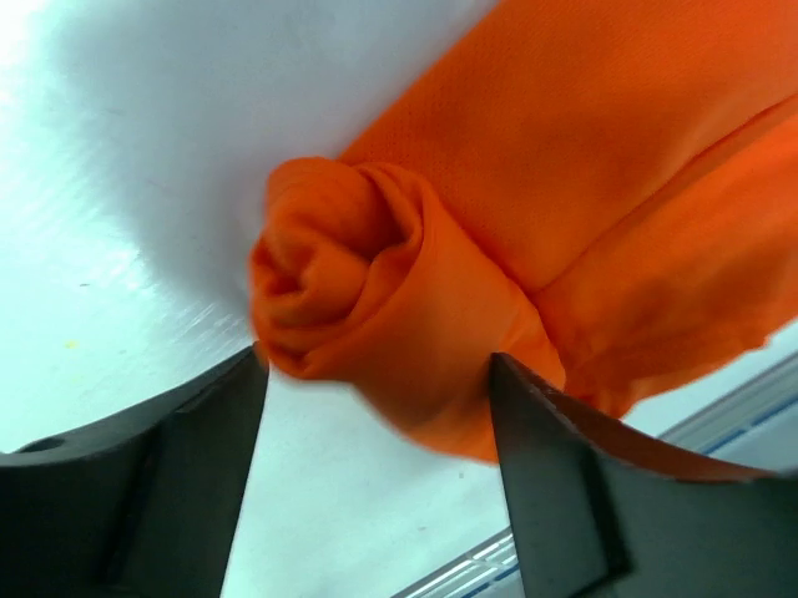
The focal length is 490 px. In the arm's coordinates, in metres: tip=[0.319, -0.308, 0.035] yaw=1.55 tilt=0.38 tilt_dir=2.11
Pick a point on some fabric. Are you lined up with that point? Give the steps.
Fabric: pixel (571, 202)
Where the gripper would land: (377, 360)
Offset right in the image ≈ 0.064 m
Offset up in the image ≈ 0.038 m
Image right, in the arm's axes = (cos(yaw), sin(yaw)) = (cos(1.55), sin(1.55)) = (0.021, 1.000)
Image up, in the arm's axes = (-sin(yaw), cos(yaw)) = (-1.000, 0.021)
Move = offset right · image right + offset up · image up = 0.064 · (0.021, 1.000) + 0.038 · (-1.000, 0.021) = (-0.037, 0.065) m
Target = tip + move = (0.319, -0.308) + (-0.037, 0.065) = (0.282, -0.243) m
Length of the move = √((-0.037)² + 0.065²) = 0.075 m
Lined up (within 0.02 m)? 0.075 ≥ 0.02, so no
